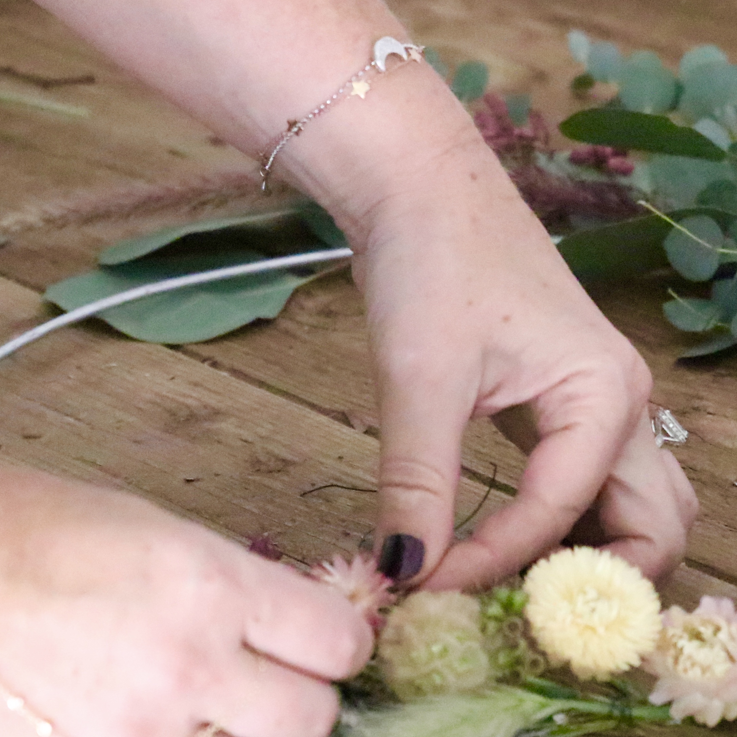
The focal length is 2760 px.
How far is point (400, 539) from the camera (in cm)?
73.1
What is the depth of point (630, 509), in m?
0.779
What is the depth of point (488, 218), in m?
0.789
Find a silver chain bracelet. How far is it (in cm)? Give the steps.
Location: (342, 92)
Opposite edges: (260, 171), (416, 44)
Size in pixels = sqrt((416 - 260)^2 + (171 - 44)^2) = 201 px
True size: about 5.9 cm
Depth = focal length * true size / size in pixels = 2760 * 5.9 / 201 = 81.0 cm
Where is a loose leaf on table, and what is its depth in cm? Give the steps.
Location: (184, 302)
Opposite edges: (46, 296), (306, 276)
Size in pixels = sqrt((306 - 46)^2 + (296 - 276)^2) = 261 px
True size: about 9.1 cm
Depth = focal length * true size / size in pixels = 2760 * 9.1 / 261 = 96.2 cm
